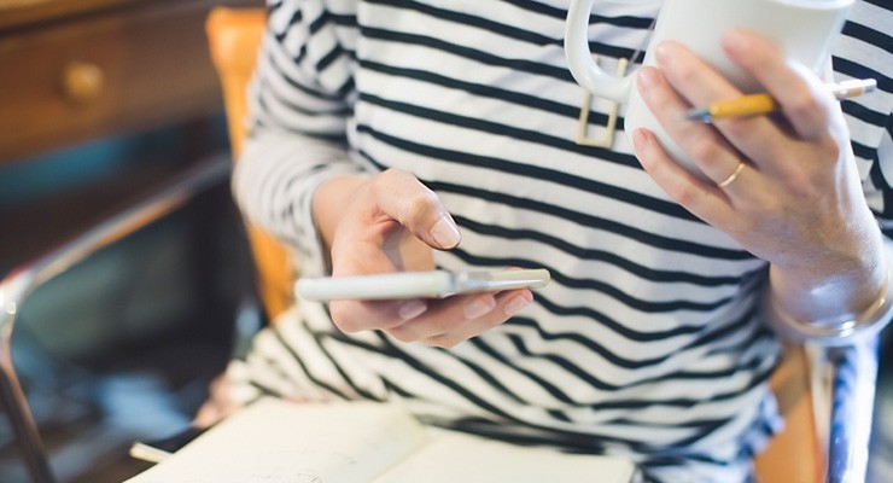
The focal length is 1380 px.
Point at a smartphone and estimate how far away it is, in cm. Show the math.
Location: (419, 285)
Edges: (296, 290), (549, 278)
Span in pixels = sqrt((549 - 296)**2 + (290 - 278)**2) = 253 px
Physical span ~ 13.8 cm
Depth = focal length * physical span / span in pixels = 1380 * 13.8 / 253 = 75.3 cm
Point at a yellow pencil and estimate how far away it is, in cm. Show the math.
Location: (769, 103)
Edges: (684, 115), (875, 83)
Span in pixels = sqrt((875 - 684)**2 + (115 - 83)**2) = 194 px
Physical span ~ 9.7 cm
Depth = focal length * physical span / span in pixels = 1380 * 9.7 / 194 = 69.0 cm
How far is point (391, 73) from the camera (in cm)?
101.2
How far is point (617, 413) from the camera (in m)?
1.02
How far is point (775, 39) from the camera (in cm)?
70.3
